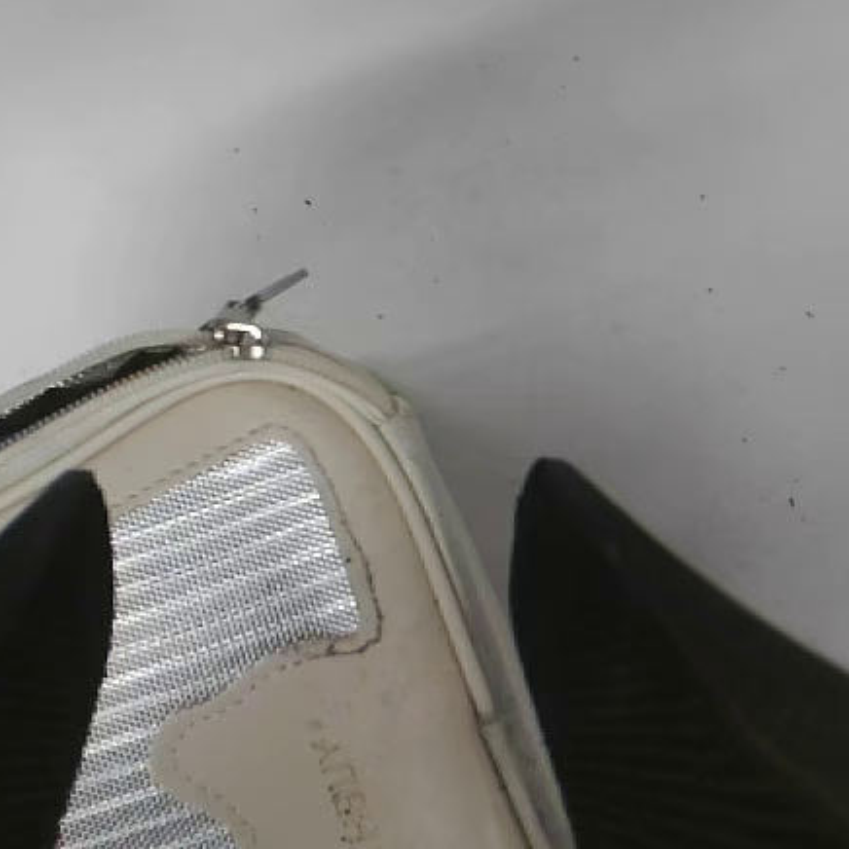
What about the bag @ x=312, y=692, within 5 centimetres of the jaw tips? No
